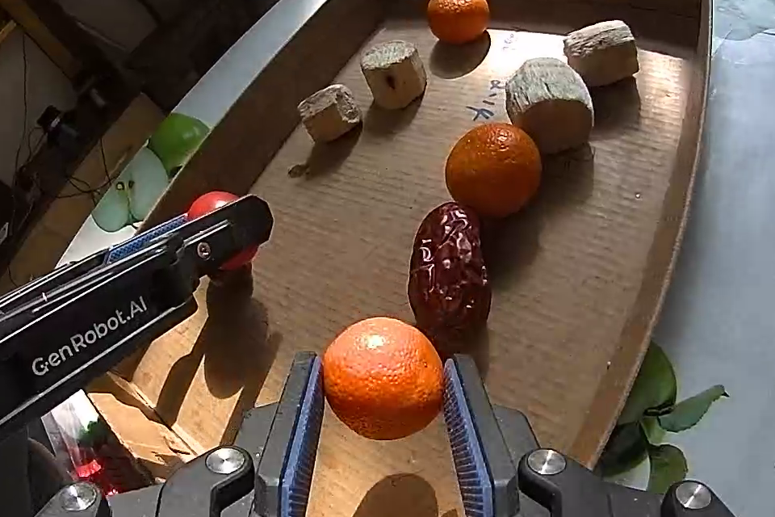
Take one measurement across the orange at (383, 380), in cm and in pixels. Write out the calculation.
True span ≈ 3.1 cm
Edges: (378, 316), (388, 440)
Apparent span = sqrt((388 - 378)^2 + (440 - 316)^2) = 124 px
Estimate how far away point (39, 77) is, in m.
1.497
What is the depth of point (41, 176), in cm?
146.4
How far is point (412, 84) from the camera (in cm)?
23.3
